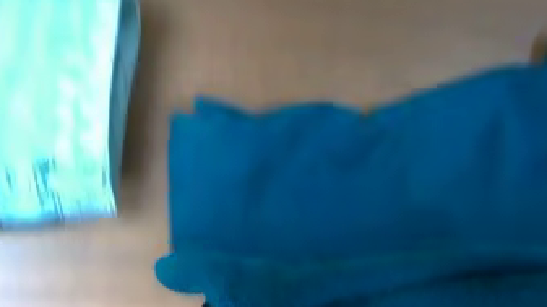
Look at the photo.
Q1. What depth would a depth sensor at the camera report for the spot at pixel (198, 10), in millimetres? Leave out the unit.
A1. 470

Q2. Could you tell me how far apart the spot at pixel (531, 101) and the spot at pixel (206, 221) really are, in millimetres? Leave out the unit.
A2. 331

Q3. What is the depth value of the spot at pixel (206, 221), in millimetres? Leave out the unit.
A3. 422

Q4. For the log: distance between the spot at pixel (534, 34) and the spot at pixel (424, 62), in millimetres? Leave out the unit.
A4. 138

